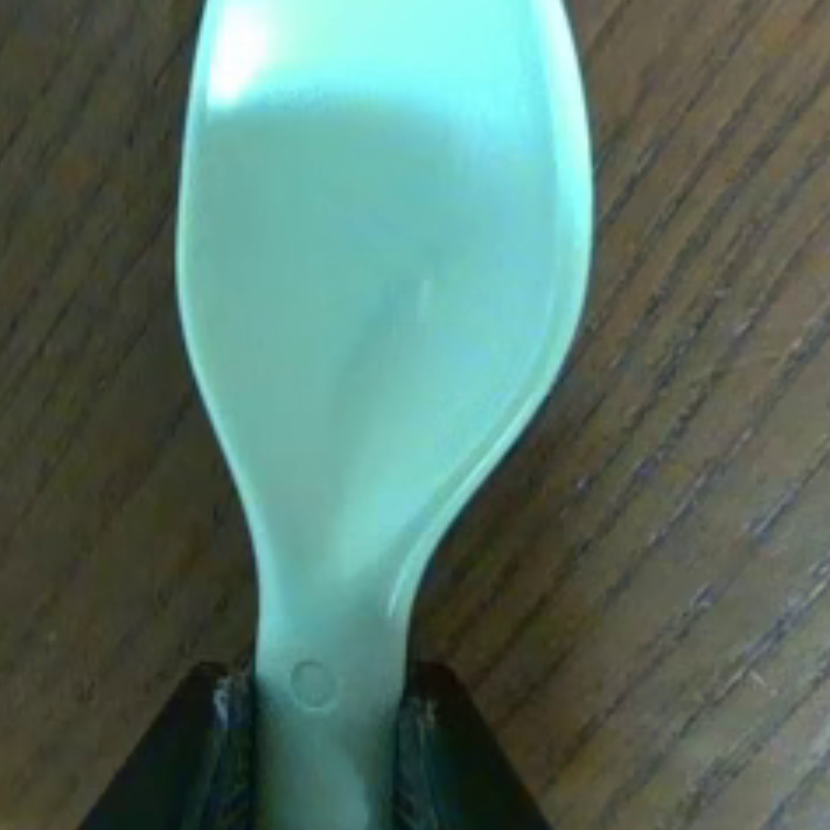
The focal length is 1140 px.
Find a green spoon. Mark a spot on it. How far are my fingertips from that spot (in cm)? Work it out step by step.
Where the fingertips would meet: pixel (309, 763), depth ≈ 9.5 cm
Green spoon: pixel (386, 180), depth ≈ 8.9 cm
Forward = object depth − fingertip depth = 8.9 − 9.5 = -0.6 cm
Right of the fingertips ≈ 0.6 cm
Down from the fingertips ≈ -4.8 cm
Straight-line distance = √(forward² + right² + down²) = √((-0.6)² + 0.6² + (-4.8)²) = 4.9 cm
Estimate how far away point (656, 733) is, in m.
0.10
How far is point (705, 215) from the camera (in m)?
0.09
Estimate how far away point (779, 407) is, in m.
0.09
